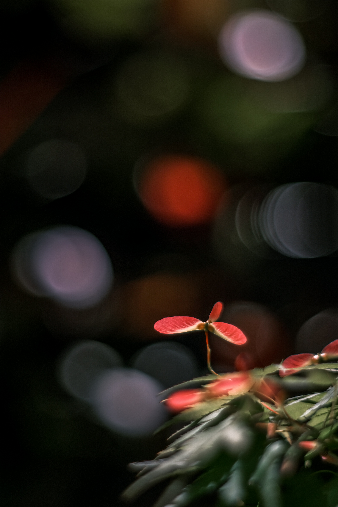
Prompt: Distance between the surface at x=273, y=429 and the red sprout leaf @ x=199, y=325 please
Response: about 3.5 centimeters

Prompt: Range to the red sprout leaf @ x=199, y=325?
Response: about 16.1 centimeters

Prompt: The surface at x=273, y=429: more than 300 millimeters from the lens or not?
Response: no

